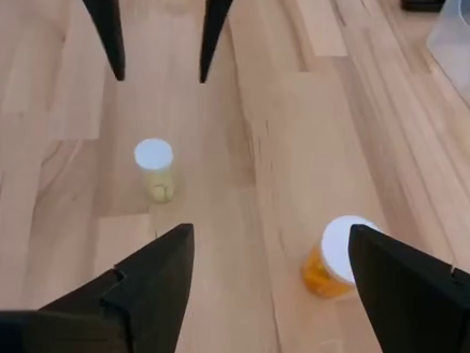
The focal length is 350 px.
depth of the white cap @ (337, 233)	22.8 cm.
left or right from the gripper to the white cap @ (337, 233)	Right.
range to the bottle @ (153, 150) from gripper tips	16.4 cm.
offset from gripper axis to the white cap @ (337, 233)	5.0 cm right / 5.8 cm down.
